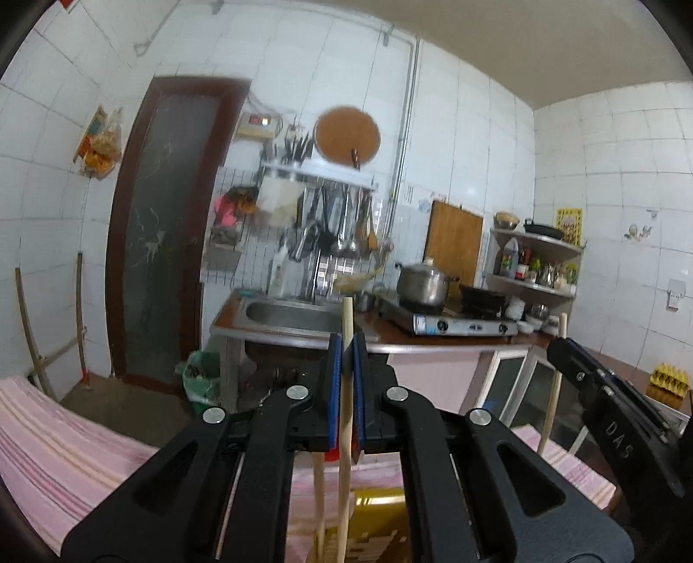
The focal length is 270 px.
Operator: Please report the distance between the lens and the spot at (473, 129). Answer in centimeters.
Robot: Its depth is about 155.5 cm.
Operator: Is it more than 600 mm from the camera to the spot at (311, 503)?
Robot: no
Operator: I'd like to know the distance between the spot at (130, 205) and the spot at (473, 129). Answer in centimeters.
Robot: Close to 224.6 cm.
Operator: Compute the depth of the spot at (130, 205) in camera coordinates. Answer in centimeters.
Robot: About 107.4 cm from the camera.
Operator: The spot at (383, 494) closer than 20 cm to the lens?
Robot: yes
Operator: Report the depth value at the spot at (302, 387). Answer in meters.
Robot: Its depth is about 0.080 m.
